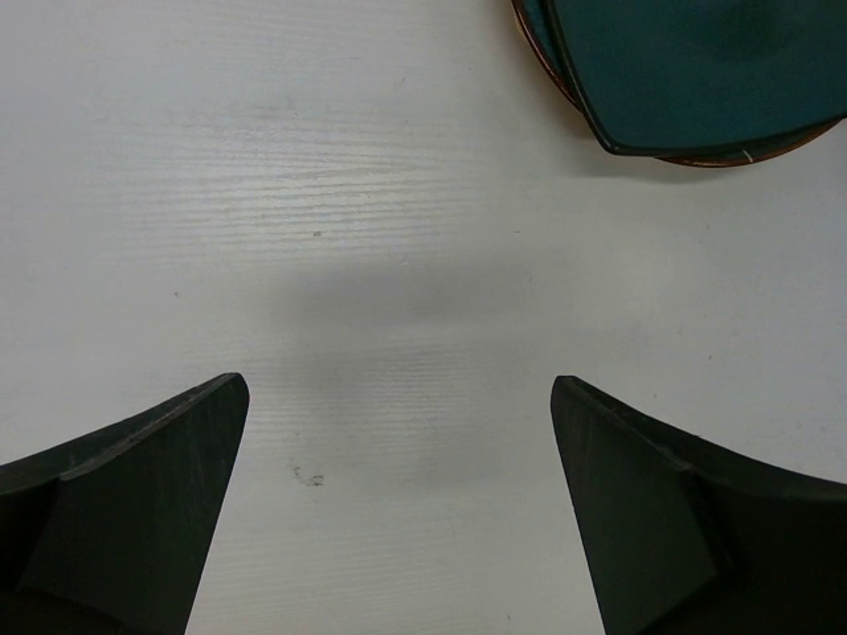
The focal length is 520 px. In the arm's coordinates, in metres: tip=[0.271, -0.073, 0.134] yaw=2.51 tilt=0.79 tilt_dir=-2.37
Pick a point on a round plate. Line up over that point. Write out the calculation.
Round plate: pixel (757, 155)
Spot straight below the gripper: (370, 334)
Offset right in the picture: about 0.181 m
Offset up in the picture: about 0.088 m
Picture right, in the arm's axes = (cos(yaw), sin(yaw)) = (cos(2.51), sin(2.51)) = (-0.807, 0.590)
Picture up, in the arm's axes = (-sin(yaw), cos(yaw)) = (-0.590, -0.807)
Move = offset right * picture right + offset up * picture up = 0.181 * (-0.807, 0.590) + 0.088 * (-0.590, -0.807) = (-0.198, 0.036) m
Goal = tip + move = (0.271, -0.073) + (-0.198, 0.036) = (0.073, -0.037) m
Length of the move = sqrt((-0.198)^2 + 0.036^2) = 0.201 m
Lined up already (within 0.02 m)? 0.201 >= 0.02, so no
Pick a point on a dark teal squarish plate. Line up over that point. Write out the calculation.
Dark teal squarish plate: pixel (675, 78)
Spot straight below the gripper: (370, 334)
Offset right in the picture: about 0.139 m
Offset up in the picture: about 0.122 m
Picture right, in the arm's axes = (cos(yaw), sin(yaw)) = (cos(2.51), sin(2.51)) = (-0.807, 0.590)
Picture up, in the arm's axes = (-sin(yaw), cos(yaw)) = (-0.590, -0.807)
Move = offset right * picture right + offset up * picture up = 0.139 * (-0.807, 0.590) + 0.122 * (-0.590, -0.807) = (-0.184, -0.016) m
Goal = tip + move = (0.271, -0.073) + (-0.184, -0.016) = (0.087, -0.089) m
Length of the move = sqrt((-0.184)^2 + (-0.016)^2) = 0.185 m
Lined up already (within 0.02 m)? 0.185 >= 0.02, so no
